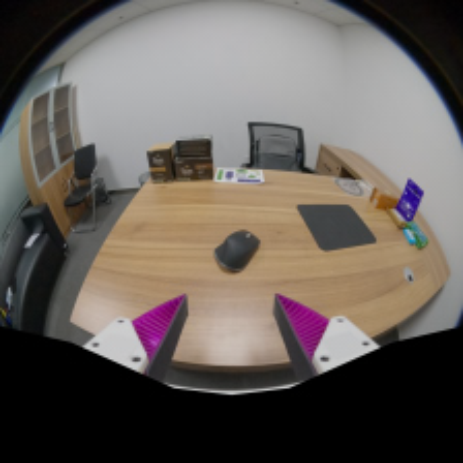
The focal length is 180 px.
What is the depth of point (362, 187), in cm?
74.3
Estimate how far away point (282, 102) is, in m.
1.402
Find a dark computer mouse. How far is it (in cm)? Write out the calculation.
Pixel: (234, 253)
Opposite edges: (226, 238), (249, 262)
Apparent span = sqrt((249 - 226)^2 + (262 - 238)^2) = 33 px
True span: about 7.3 cm
Distance from the camera = focal length * true span / apparent span = 180 * 7.3 / 33 = 39.8 cm
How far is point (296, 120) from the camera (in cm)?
152.0
